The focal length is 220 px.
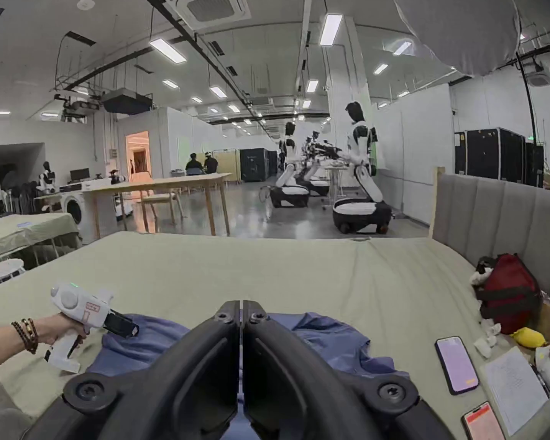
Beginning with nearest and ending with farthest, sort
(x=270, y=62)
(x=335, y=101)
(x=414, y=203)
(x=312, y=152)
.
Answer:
(x=414, y=203)
(x=312, y=152)
(x=335, y=101)
(x=270, y=62)

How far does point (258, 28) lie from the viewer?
4891mm

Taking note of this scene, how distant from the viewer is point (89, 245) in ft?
3.273

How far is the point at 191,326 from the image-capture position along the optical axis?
48.5cm

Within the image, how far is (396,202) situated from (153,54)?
817.5cm

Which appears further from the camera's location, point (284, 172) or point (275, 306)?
point (284, 172)

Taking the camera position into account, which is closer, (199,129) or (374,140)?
(374,140)

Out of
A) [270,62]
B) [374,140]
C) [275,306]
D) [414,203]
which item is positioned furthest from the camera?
[270,62]

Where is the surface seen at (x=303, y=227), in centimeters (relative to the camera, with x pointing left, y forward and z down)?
(-38.3, 287.4, 10.5)

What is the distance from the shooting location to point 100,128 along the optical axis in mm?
5507

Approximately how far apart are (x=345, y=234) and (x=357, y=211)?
302 millimetres

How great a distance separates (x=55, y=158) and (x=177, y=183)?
21.073ft

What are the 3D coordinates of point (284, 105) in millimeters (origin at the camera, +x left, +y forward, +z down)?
(-531, 8481, -4837)

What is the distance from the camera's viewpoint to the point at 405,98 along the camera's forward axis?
8.037 ft

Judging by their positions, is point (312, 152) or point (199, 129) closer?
point (312, 152)

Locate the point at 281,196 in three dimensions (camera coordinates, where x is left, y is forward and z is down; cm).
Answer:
(-11.3, 384.6, -42.3)

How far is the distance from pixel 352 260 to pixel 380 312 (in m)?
0.341

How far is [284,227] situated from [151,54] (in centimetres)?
735.3

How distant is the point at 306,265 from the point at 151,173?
7.429 m

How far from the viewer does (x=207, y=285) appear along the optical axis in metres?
0.688

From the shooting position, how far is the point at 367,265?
0.810 m

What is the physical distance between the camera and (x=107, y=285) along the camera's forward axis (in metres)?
0.617

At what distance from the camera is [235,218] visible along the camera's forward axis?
3468mm
